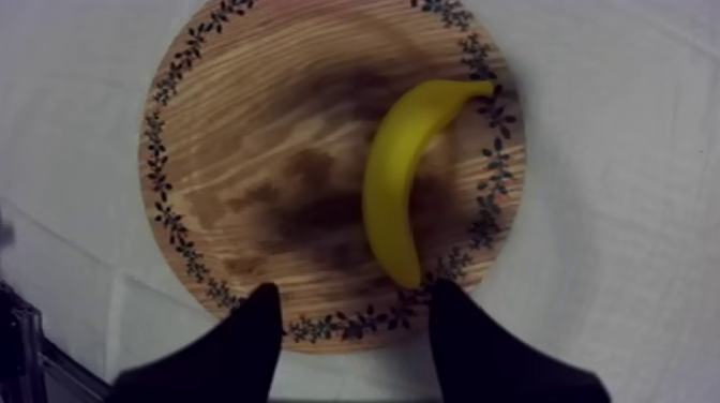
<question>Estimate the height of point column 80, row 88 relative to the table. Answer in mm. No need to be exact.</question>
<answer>Its height is 0 mm.</answer>
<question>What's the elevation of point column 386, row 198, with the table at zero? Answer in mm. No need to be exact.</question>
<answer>Its height is 39 mm.</answer>
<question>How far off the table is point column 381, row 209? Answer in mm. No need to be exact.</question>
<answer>Its height is 39 mm.</answer>
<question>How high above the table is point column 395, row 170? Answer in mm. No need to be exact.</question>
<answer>Its height is 38 mm.</answer>
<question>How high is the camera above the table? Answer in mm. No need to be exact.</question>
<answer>It's 295 mm up.</answer>
